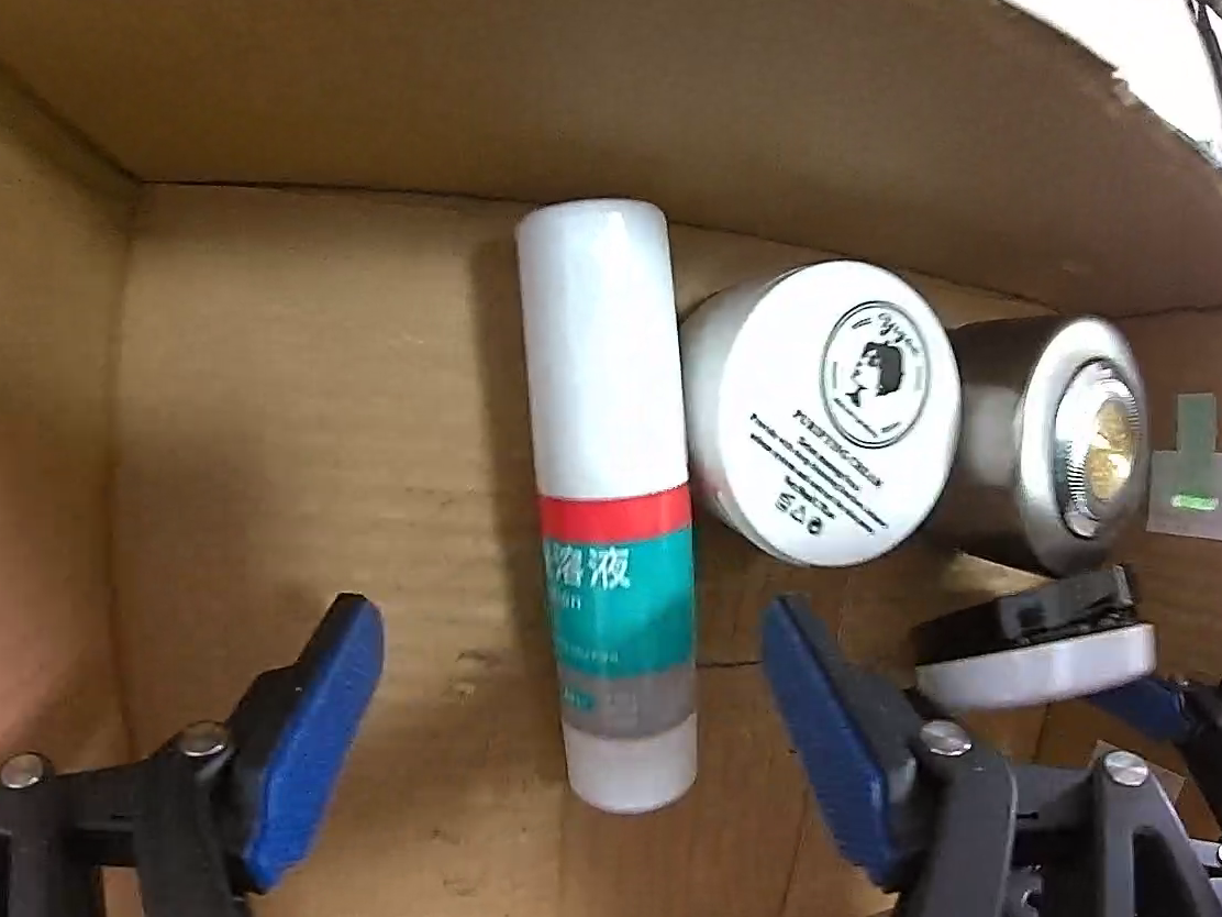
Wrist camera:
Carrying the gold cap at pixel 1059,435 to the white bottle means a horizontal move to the left in the frame.
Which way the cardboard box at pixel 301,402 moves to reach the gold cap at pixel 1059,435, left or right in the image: right.
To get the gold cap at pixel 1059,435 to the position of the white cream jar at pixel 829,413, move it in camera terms 60 mm to the left, 5 mm up and 6 mm forward.
